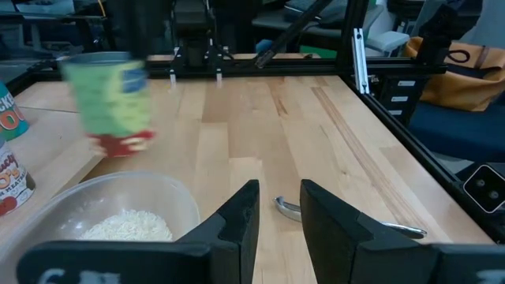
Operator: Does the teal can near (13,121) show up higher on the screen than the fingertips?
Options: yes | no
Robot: yes
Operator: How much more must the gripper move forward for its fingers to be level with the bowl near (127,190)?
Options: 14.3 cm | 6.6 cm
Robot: 14.3 cm
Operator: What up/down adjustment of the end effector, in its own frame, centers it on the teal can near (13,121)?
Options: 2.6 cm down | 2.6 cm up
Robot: 2.6 cm down
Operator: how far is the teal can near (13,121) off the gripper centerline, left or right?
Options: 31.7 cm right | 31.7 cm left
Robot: 31.7 cm left
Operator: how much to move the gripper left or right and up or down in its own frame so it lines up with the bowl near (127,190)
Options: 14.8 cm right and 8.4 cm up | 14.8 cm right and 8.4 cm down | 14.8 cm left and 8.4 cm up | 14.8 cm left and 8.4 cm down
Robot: 14.8 cm left and 8.4 cm down
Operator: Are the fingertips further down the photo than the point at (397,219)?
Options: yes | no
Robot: no
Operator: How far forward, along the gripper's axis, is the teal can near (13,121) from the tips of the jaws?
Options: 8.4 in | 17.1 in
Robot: 8.4 in
